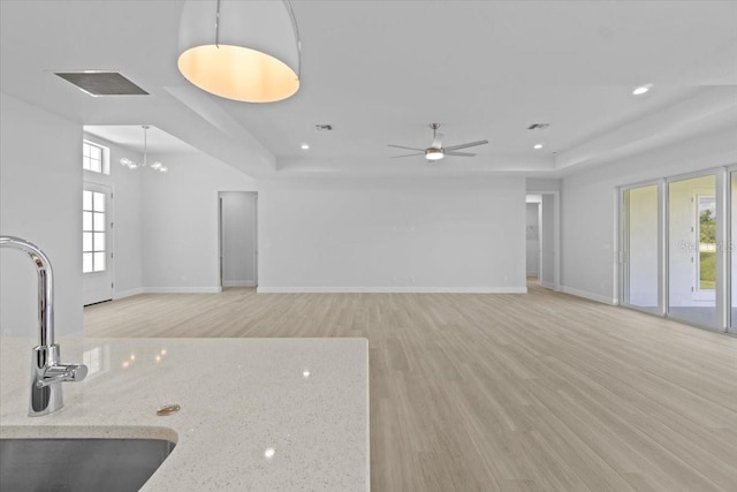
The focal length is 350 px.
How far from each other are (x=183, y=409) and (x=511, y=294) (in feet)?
27.0

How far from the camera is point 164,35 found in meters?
2.49

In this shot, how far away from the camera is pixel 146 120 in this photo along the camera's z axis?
14.1 ft

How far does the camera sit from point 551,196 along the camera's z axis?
922 cm

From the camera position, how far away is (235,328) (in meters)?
4.98

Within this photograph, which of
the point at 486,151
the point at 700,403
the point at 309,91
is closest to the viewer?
the point at 700,403

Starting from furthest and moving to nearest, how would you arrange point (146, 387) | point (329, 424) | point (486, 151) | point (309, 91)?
point (486, 151) > point (309, 91) > point (146, 387) > point (329, 424)

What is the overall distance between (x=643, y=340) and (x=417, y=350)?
2924 millimetres

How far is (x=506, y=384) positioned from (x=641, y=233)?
5.10 m

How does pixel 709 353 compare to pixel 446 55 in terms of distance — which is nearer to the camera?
pixel 446 55

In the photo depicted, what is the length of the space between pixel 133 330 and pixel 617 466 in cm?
555

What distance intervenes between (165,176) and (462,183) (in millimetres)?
7028

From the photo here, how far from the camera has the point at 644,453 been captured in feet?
6.89

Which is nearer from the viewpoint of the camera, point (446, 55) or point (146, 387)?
point (146, 387)

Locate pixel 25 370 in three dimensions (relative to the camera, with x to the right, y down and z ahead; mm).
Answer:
(-1018, 369, 1049)

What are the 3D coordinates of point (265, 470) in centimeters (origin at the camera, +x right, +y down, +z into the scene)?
(-17, 37, 58)

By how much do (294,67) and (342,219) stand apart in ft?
24.8

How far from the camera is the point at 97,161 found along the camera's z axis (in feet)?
23.1

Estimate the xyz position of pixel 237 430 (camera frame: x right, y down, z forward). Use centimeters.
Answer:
(-26, 37, 71)

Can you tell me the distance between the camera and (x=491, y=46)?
8.58ft

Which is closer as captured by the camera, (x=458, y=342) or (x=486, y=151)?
(x=458, y=342)

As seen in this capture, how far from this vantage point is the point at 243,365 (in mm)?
1095

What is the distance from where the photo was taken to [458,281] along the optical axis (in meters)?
8.46
